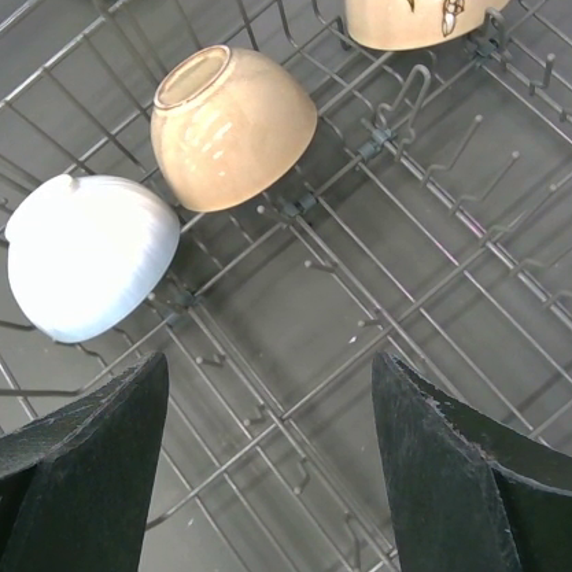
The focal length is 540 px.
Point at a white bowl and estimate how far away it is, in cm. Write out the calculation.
Position in the image: (92, 239)
Endpoints: (23, 310), (145, 188)
Span in the image = √((145 − 23)² + (310 − 188)²) = 173 px
Actual span ≈ 10.7 cm
Distance = focal length × actual span ÷ span in the image = 540 × 10.7 ÷ 173 = 33.4 cm
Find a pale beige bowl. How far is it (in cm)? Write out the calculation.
Position in the image: (232, 118)
Endpoints: (160, 167), (293, 79)
Span in the image = √((293 − 160)² + (167 − 79)²) = 159 px
Actual span ≈ 10.0 cm
Distance = focal length × actual span ÷ span in the image = 540 × 10.0 ÷ 159 = 34.0 cm
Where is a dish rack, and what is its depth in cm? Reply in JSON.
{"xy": [494, 217], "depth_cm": 39.7}
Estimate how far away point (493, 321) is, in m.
0.381
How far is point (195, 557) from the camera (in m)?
0.382
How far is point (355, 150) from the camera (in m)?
0.427
